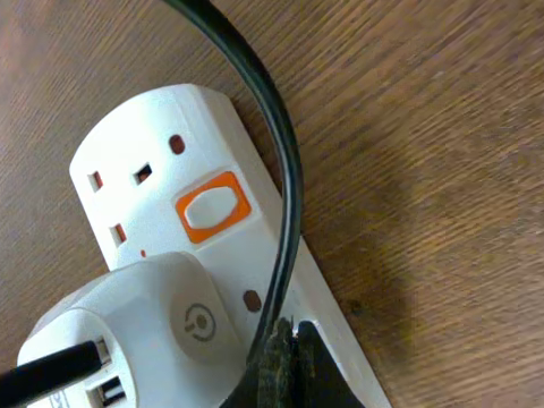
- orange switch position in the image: (212, 206)
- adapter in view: yes
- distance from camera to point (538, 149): 9.6 centimeters
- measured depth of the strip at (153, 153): 12.7 centimeters
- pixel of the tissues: not visible
